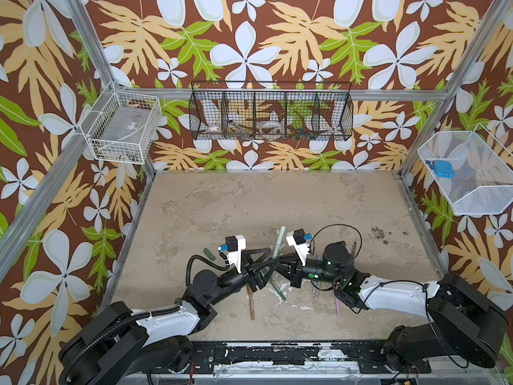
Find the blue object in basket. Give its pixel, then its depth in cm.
(443, 169), 86.7 cm
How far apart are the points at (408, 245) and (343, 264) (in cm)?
52.0
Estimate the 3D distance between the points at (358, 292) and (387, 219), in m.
0.542
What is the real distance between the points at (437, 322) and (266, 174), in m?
0.879
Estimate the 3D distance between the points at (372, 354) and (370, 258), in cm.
31.0
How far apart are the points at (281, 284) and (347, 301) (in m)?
0.295
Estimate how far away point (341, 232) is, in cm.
102.5
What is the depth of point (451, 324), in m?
0.437
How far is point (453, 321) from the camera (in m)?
0.434
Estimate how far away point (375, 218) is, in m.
1.071
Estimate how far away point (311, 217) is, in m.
1.074
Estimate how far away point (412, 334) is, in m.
0.606
